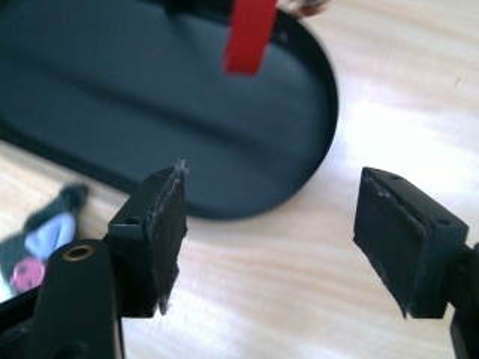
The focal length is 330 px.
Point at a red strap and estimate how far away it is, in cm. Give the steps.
Location: (246, 54)
Edge pixels: (231, 32), (268, 39)
Span in the image = √((268 − 231)² + (39 − 32)²) = 38 px
Real span ≈ 1.7 cm
Distance = focal length × real span / span in the image = 330 × 1.7 / 38 = 14.8 cm
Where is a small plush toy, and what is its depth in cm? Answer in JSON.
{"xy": [11, 268], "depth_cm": 18.7}
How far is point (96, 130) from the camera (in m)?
0.241
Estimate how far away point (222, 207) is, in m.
0.226
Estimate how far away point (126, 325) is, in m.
0.220
